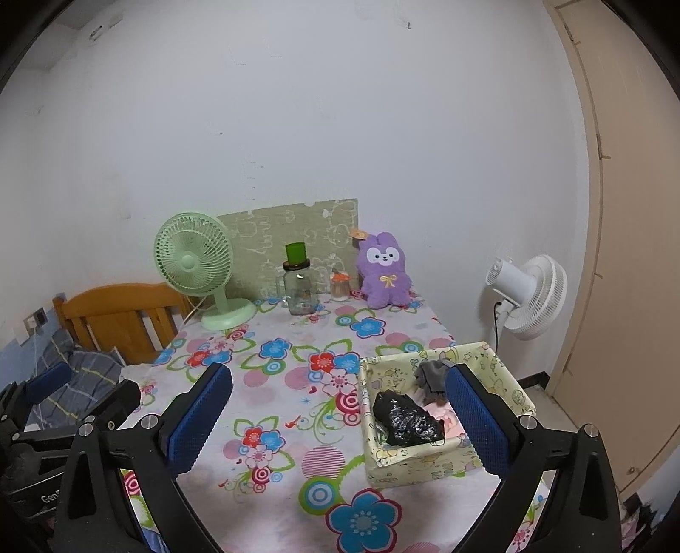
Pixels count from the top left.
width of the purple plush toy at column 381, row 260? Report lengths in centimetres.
11.9 cm

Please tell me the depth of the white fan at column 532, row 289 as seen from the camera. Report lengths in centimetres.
64.5 cm

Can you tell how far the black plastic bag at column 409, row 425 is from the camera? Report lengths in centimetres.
25.4 cm

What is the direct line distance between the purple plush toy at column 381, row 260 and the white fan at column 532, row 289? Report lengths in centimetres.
49.0 cm

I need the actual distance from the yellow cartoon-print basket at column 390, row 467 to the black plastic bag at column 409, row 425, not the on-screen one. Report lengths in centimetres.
5.7 cm

